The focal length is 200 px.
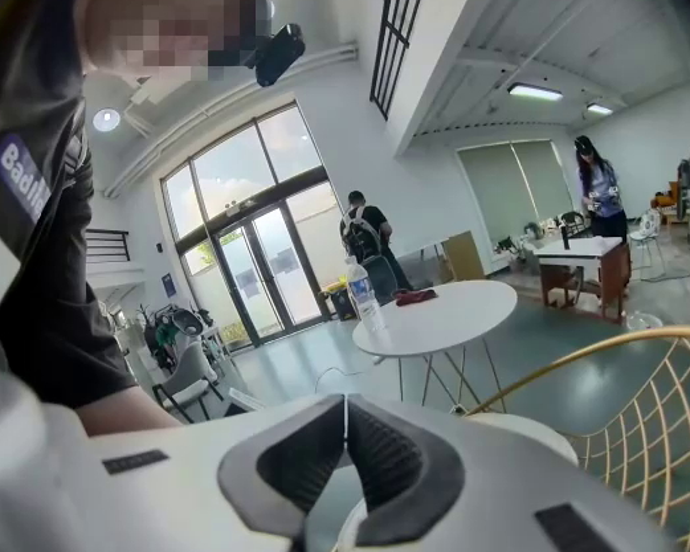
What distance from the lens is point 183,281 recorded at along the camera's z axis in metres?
3.316

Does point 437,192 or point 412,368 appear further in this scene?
point 437,192

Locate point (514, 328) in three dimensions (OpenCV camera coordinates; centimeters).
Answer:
(129.1, 37.3, 122.7)

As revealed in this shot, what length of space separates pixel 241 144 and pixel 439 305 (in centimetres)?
450.1

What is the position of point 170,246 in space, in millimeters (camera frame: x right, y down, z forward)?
(-3456, -657, 3232)

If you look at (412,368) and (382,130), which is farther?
(382,130)

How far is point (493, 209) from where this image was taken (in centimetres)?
328.9

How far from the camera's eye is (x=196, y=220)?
11.237ft

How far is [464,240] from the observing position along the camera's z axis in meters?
3.176

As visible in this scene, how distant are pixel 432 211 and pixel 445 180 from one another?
64.3 cm

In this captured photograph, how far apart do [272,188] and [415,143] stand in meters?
2.632

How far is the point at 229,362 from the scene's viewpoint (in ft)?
9.997

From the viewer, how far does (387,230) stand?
195.7 cm

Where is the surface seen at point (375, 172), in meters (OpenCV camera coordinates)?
(0.504, -1.720, 3.163)

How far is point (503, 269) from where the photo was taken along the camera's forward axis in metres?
3.256

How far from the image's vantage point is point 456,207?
10.489 feet

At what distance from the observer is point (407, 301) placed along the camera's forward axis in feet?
2.251

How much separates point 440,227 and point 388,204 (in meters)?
0.953

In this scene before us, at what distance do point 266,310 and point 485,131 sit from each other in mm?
5543

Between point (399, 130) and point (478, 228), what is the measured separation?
213.4 centimetres
